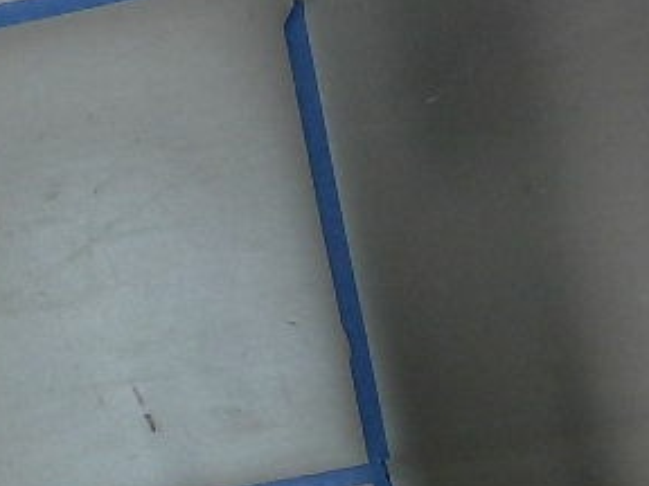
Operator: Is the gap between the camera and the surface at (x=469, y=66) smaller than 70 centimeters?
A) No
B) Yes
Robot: B
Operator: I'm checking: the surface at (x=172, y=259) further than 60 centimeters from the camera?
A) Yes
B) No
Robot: B
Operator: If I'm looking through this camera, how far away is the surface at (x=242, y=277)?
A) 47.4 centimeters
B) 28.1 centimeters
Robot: A
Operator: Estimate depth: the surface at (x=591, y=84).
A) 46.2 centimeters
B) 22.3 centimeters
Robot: A
